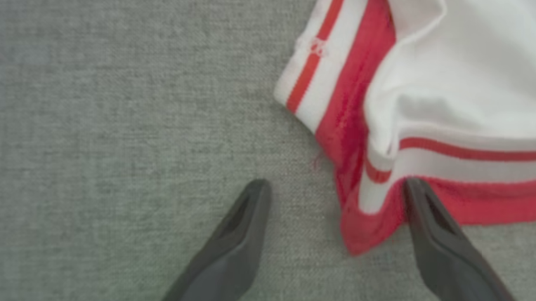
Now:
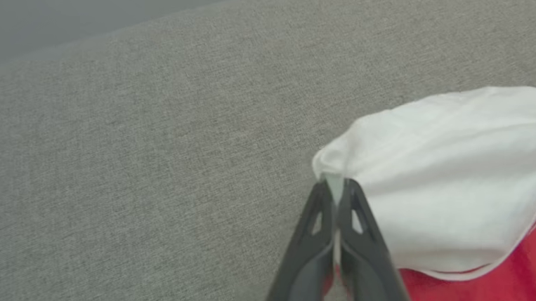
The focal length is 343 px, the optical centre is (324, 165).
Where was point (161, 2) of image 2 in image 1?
out of view
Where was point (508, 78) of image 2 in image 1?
out of view
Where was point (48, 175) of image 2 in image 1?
out of view
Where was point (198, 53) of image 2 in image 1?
out of view
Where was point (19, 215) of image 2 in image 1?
out of view
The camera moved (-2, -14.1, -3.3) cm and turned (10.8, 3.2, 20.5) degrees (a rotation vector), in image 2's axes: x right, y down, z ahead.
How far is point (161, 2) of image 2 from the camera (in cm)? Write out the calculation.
In image 1: out of view, so can't triangulate
Depth by eye ≈ 46.6 cm
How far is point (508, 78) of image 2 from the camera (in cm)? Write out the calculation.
In image 1: out of view, so can't triangulate
Depth by eye ≈ 24.0 cm
